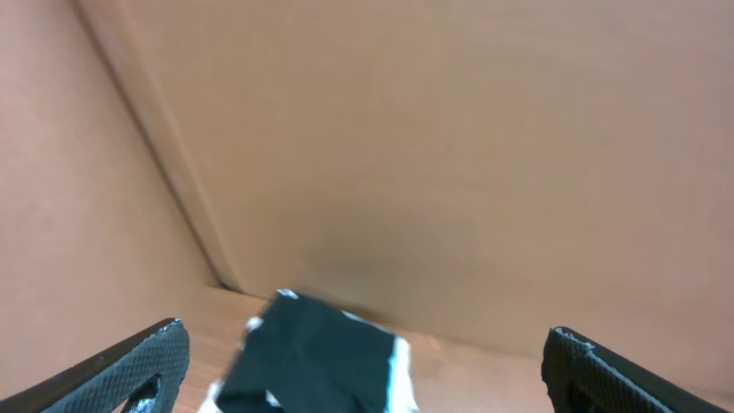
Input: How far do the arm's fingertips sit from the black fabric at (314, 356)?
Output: From the end effector fingertips to the black fabric at (314, 356) it is 42.1 centimeters.
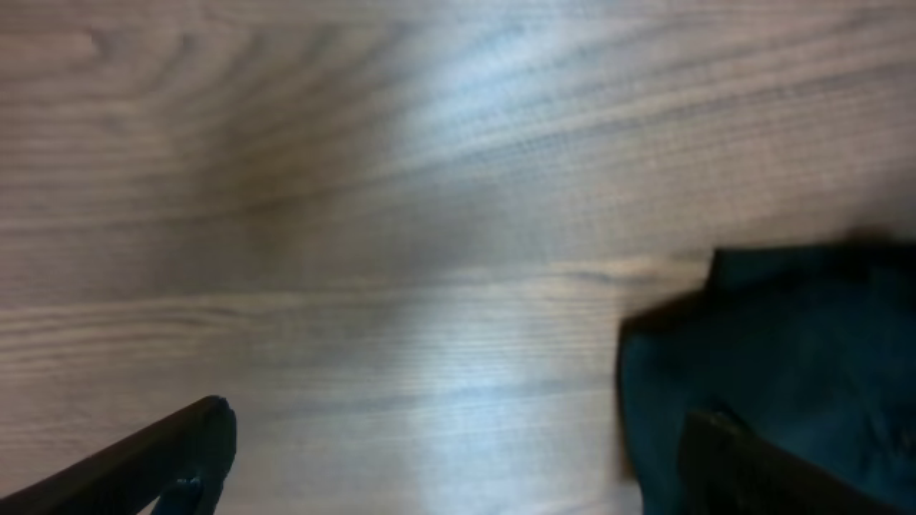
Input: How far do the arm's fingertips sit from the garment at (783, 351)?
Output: From the end effector fingertips to the garment at (783, 351) it is 23.1 centimeters.
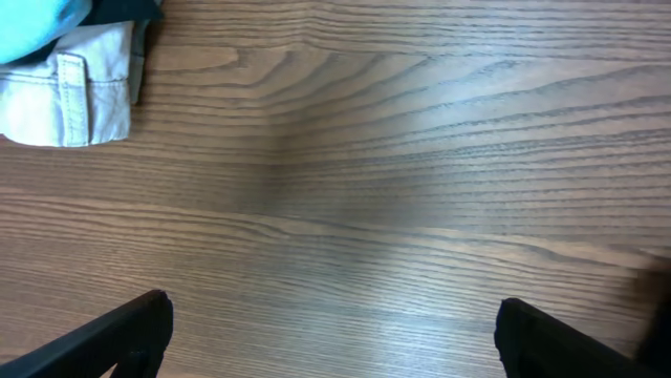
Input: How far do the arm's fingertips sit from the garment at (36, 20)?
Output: From the end effector fingertips to the garment at (36, 20) it is 18.3 centimeters.
